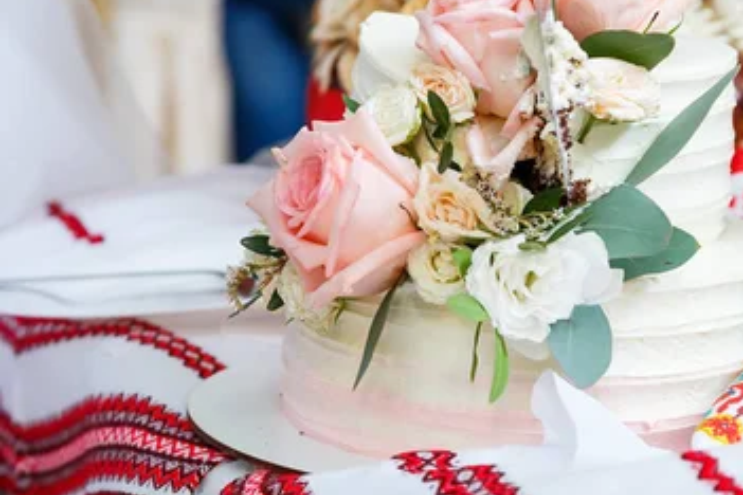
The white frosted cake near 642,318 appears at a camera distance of 4 ft.
